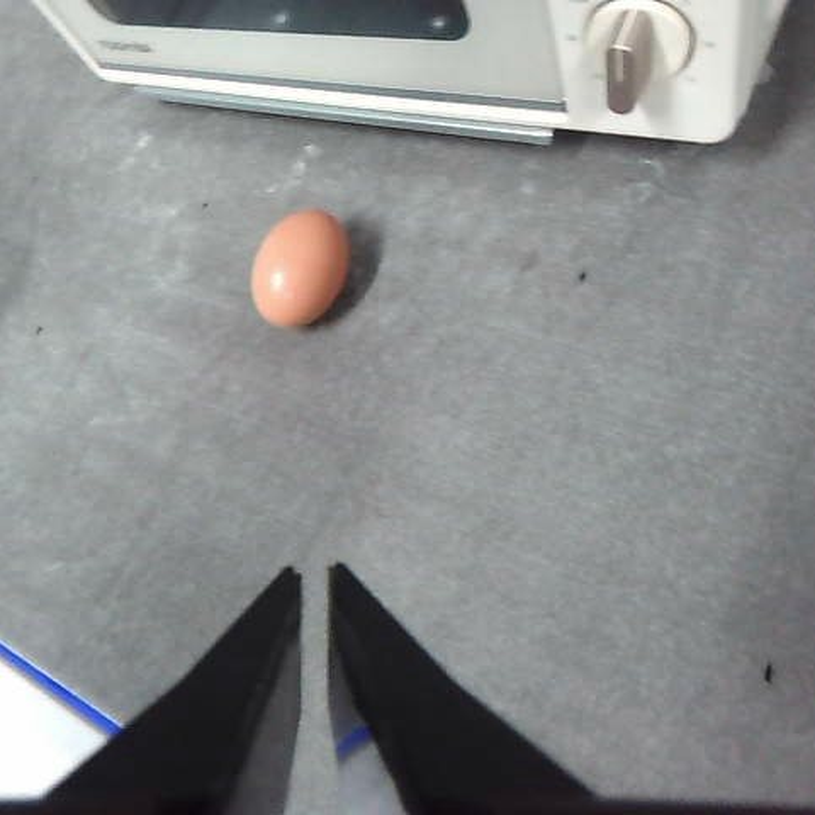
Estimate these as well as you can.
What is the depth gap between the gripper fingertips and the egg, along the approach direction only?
~244 millimetres

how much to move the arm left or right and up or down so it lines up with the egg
4 millimetres left; 8 millimetres up

